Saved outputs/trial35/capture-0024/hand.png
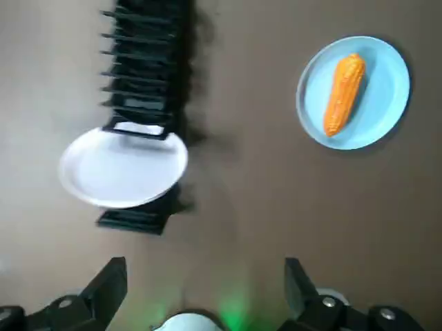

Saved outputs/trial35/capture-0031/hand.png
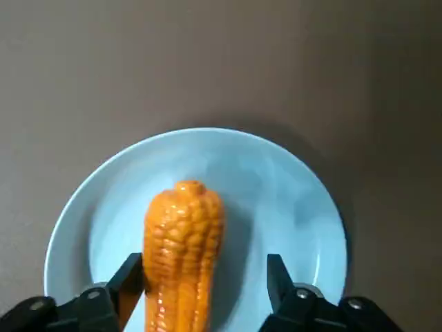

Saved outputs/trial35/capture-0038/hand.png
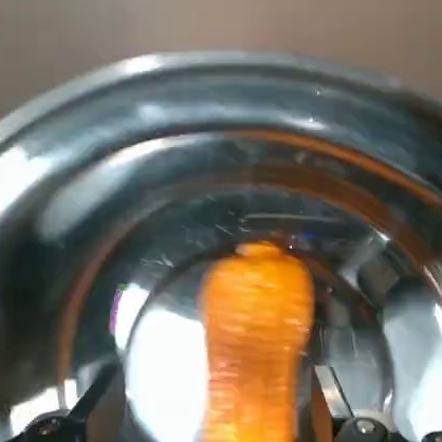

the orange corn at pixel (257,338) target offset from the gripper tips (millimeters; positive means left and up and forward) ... -15, 10, 12
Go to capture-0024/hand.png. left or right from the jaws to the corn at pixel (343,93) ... right
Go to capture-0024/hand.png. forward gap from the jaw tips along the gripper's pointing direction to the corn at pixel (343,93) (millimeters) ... 287
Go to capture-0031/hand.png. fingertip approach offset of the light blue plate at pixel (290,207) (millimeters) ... 28
